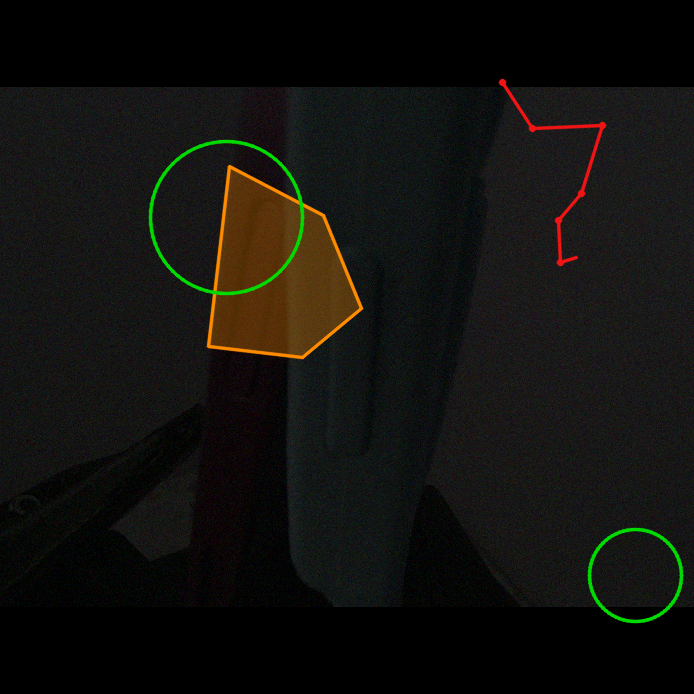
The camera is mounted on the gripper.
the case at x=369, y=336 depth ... 4.9 cm
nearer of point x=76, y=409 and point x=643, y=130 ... Point x=643, y=130
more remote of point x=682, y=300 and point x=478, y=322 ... Point x=478, y=322
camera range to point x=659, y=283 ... 34.3 cm
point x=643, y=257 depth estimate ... 35.0 cm
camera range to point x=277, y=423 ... 6.6 cm
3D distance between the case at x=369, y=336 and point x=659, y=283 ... 38.2 cm
